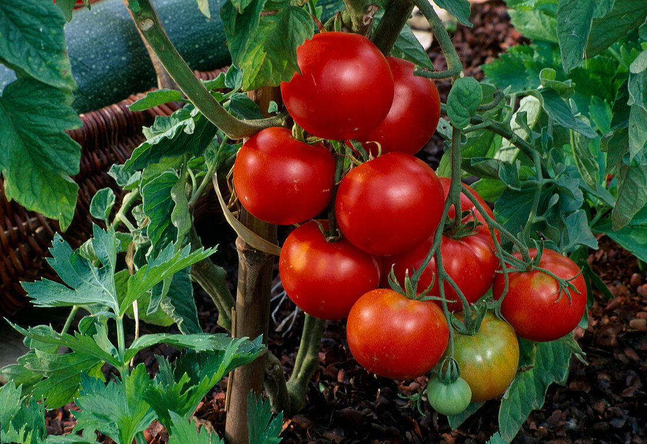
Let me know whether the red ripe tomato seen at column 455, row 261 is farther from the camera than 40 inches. No
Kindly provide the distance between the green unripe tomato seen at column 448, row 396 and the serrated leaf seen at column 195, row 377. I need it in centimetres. 18.5 centimetres
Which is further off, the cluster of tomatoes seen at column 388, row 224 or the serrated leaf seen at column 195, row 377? The serrated leaf
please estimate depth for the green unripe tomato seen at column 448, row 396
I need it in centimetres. 54.6 centimetres
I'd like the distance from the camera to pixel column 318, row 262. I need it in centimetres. 56.1 centimetres
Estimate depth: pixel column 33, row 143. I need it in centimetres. 45.1 centimetres
